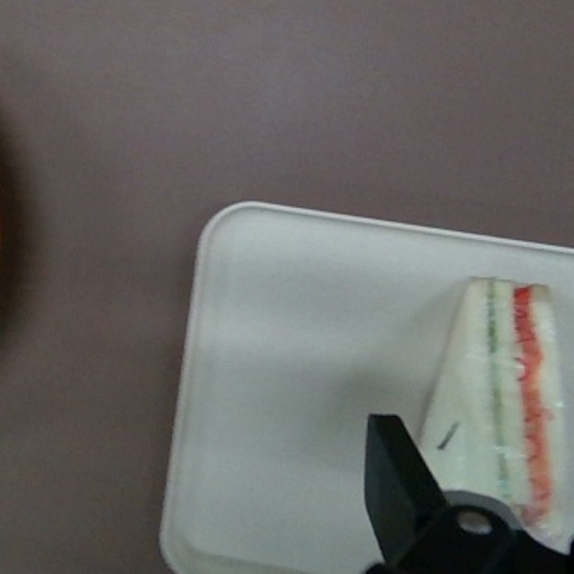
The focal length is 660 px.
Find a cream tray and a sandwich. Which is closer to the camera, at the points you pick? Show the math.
Cream tray: pixel (307, 372), depth ≈ 42.7 cm
Sandwich: pixel (503, 380), depth ≈ 35.5 cm
Compare the depths: 35.5 < 42.7
Closer: sandwich
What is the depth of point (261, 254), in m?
0.424
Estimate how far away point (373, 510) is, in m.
0.138
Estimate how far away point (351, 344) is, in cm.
42.2
